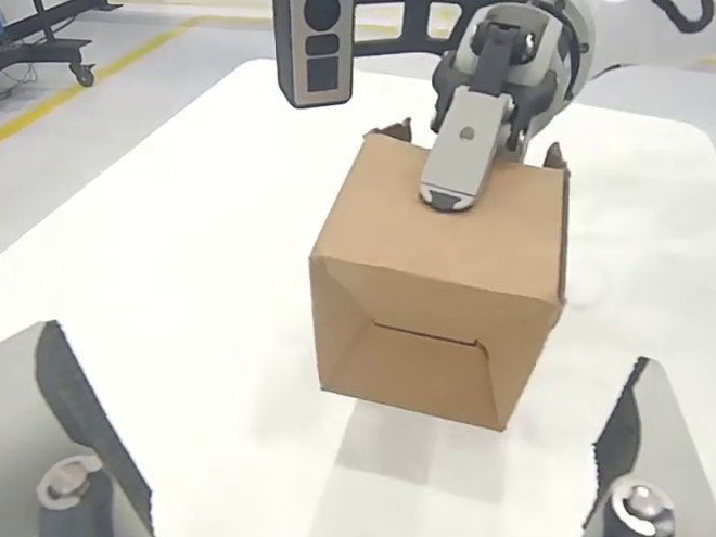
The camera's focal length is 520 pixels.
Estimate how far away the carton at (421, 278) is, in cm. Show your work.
Real size ≈ 8.2 cm
Edges: (309, 257), (564, 305)
Apparent size = sqrt((564 - 309)^2 + (305 - 257)^2) = 259 px
Distance from the camera = focal length * real size / apparent size = 520 * 8.2 / 259 = 16.5 cm
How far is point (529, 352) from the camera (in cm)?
17.6
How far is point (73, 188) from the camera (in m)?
1.598
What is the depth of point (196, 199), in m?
0.455
